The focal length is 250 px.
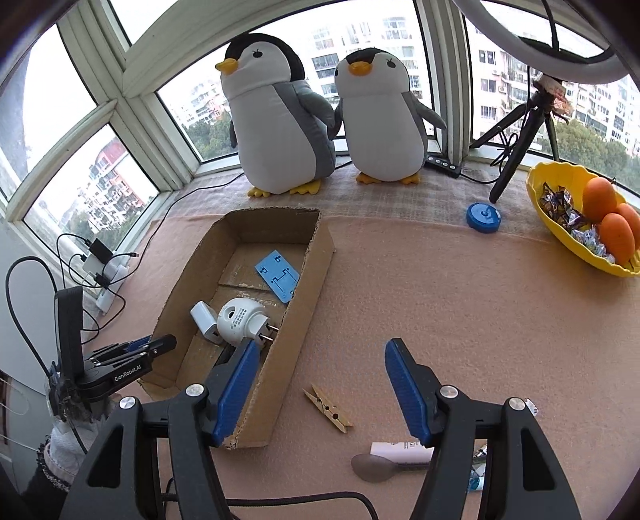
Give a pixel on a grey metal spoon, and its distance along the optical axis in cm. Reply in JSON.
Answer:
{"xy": [369, 468], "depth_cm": 16.0}

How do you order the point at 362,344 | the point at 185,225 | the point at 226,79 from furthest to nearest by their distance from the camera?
the point at 185,225
the point at 226,79
the point at 362,344

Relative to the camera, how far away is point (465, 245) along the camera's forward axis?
26.2 centimetres

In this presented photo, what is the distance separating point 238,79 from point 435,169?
34.4 centimetres

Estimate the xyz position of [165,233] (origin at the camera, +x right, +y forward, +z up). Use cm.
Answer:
(-37.0, 49.9, 10.6)

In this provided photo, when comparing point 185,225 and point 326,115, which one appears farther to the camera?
point 185,225

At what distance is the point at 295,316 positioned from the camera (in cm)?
22.5

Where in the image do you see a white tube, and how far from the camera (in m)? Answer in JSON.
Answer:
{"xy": [402, 447], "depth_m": 0.161}

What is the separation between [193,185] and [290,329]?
59.4 centimetres

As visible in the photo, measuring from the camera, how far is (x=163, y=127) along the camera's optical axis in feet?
1.548

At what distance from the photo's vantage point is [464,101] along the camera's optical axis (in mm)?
254

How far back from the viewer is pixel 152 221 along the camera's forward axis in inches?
21.94

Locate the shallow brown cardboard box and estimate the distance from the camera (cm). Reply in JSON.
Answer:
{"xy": [303, 320], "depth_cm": 24.6}

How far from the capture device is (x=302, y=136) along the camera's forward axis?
0.334 m

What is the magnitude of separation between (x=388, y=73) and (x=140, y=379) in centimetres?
47.4

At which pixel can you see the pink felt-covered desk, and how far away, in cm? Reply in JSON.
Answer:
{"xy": [440, 303], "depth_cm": 23.6}

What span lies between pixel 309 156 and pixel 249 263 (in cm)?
19.1

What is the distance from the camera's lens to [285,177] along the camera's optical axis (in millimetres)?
388

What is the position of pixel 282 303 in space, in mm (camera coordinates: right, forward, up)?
(-45, 286, -29)

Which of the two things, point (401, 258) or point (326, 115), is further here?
point (326, 115)

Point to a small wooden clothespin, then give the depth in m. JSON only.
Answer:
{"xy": [328, 407], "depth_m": 0.206}

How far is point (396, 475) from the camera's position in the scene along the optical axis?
15.8 cm
